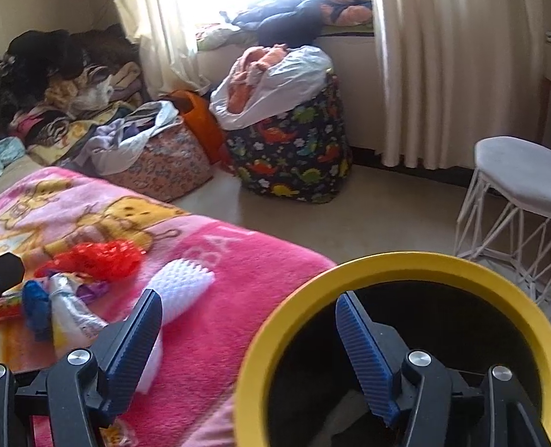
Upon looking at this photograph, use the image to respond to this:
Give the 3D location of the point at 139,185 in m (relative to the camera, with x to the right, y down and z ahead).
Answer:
(-0.626, -0.175, 1.329)

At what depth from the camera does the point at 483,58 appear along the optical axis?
0.822 meters

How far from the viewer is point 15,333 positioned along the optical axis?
25.0 cm

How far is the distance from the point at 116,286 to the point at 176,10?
5.376ft

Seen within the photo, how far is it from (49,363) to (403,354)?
0.325 m

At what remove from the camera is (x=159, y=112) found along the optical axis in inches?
53.45

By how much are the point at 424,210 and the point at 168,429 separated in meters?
1.209

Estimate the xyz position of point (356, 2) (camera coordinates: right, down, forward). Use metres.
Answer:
(0.372, -0.941, 1.047)

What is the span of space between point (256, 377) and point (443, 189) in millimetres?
1322

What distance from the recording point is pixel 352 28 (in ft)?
3.665

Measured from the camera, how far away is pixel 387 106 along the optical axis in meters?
1.082

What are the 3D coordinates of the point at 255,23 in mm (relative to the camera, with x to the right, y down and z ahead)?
(-81, -1006, 1318)

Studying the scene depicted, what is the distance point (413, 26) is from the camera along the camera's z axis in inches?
33.80

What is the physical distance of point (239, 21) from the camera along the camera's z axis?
140.9 centimetres

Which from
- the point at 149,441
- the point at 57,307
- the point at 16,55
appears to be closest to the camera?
the point at 149,441

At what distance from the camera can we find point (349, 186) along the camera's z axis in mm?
1361

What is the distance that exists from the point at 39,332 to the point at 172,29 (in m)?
1.663

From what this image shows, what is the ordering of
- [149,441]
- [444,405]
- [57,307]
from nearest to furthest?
[444,405], [149,441], [57,307]

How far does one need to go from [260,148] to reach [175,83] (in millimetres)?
828

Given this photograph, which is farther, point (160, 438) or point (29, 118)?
point (29, 118)

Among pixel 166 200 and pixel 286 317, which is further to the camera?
pixel 166 200

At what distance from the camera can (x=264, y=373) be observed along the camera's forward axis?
0.203 metres

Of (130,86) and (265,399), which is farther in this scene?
(130,86)
